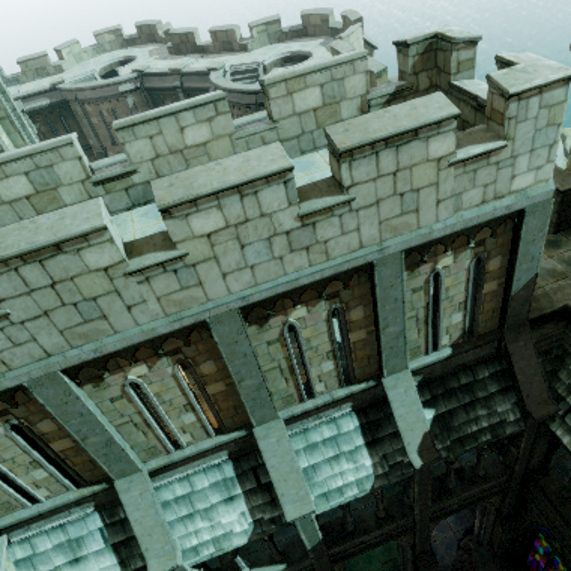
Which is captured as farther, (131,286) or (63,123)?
(63,123)

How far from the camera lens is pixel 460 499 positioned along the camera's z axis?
44.1 feet

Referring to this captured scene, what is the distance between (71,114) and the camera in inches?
1615

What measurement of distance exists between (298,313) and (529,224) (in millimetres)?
4913

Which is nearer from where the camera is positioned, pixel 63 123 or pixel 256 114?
pixel 256 114

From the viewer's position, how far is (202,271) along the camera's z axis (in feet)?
26.5

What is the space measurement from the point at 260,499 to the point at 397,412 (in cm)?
391

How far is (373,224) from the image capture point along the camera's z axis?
8526mm

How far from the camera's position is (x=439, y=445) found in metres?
11.5

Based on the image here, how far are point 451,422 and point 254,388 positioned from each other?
5297 millimetres

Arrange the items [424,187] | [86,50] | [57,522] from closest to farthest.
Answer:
1. [424,187]
2. [57,522]
3. [86,50]

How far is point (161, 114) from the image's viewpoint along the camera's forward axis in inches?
395

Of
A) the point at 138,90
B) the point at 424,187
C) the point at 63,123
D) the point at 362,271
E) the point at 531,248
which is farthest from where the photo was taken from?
the point at 63,123

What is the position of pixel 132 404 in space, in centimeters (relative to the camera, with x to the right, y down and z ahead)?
(-300, 240, 951)

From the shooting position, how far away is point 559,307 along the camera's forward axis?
38.2 ft

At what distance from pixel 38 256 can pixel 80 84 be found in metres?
35.6

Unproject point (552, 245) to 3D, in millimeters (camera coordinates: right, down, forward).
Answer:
(8132, -1165, 14429)

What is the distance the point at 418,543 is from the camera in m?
13.9

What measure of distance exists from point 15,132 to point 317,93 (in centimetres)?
1861

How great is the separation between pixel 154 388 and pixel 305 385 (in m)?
3.61

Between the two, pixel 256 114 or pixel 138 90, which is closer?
pixel 256 114

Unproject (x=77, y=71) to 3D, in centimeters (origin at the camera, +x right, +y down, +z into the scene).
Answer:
(-1600, -1619, 4217)

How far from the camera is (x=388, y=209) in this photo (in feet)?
27.7
